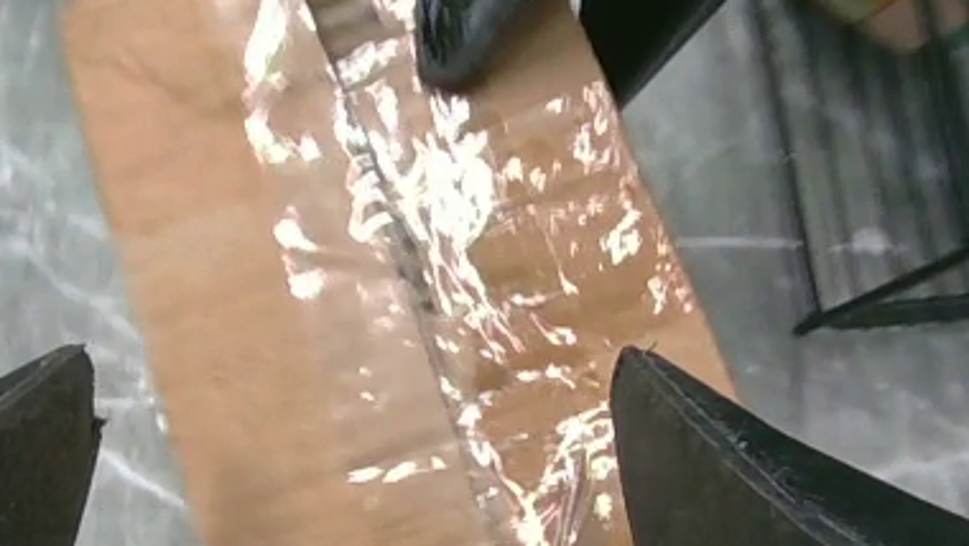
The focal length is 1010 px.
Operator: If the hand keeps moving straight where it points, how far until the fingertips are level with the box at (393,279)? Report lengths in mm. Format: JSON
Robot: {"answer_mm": 35}
